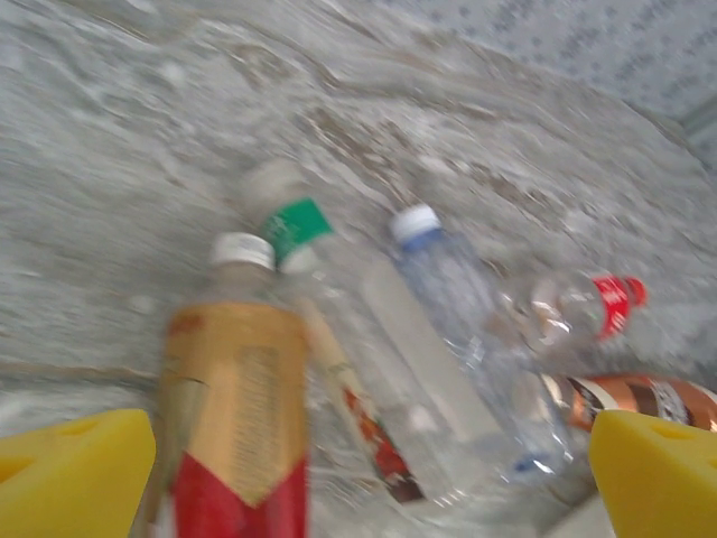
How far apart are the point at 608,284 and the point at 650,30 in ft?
1.453

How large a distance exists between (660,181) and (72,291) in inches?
25.93

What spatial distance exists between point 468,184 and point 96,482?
0.367m

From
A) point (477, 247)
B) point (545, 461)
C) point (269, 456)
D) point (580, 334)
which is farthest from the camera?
point (477, 247)

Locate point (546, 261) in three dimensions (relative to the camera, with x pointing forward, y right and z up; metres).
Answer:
(0.400, 0.166, 0.007)

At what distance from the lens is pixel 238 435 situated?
0.167 metres

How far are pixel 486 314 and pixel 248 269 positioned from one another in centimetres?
17.7

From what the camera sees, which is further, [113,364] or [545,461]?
[545,461]

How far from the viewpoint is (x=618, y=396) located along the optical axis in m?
0.300

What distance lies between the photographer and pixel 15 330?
0.205m

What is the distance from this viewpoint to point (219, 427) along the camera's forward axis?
0.545ft

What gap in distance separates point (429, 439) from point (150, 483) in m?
0.119

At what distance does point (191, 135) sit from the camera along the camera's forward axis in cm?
29.0

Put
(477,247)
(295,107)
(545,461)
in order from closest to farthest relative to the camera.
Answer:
(545,461), (295,107), (477,247)

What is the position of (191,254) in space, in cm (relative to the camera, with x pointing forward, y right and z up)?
(25.7, -10.1, 0.9)

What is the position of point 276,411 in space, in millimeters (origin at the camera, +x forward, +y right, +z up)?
(179, -36, -58)

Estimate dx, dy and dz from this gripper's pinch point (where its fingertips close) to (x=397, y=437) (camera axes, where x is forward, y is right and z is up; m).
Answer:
(0.110, 0.014, -0.043)

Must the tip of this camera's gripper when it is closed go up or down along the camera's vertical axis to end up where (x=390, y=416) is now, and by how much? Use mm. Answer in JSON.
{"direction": "down", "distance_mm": 34}

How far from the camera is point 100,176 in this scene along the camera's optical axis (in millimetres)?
252

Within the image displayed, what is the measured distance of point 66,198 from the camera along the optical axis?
23.9cm

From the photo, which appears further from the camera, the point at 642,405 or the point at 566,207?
the point at 566,207

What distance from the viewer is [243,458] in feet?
0.541

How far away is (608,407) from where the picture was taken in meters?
0.297

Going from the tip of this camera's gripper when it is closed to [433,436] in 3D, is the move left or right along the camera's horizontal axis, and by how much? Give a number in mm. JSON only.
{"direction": "right", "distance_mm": 31}

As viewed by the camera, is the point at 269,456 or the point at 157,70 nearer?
the point at 269,456

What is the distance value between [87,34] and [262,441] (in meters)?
0.290

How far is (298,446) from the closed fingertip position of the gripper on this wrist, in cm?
9.9
